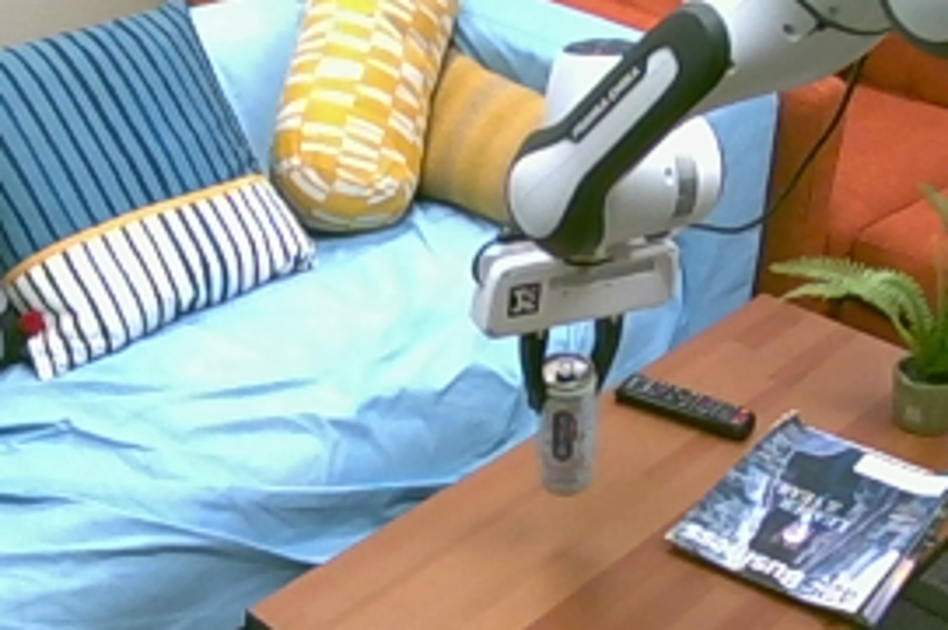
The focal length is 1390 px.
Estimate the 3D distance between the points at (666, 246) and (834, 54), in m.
0.36
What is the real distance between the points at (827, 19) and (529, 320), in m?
0.43
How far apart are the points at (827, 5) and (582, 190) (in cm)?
22.8
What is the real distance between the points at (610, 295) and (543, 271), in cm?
8.1
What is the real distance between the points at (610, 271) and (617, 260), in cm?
1.2
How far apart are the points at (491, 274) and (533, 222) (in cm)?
14.8
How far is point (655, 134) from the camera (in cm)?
96.0
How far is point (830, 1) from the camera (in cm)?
86.4
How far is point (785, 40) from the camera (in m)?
0.90
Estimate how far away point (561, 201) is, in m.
1.03
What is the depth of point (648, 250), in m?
1.24
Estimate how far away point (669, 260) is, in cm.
127.0
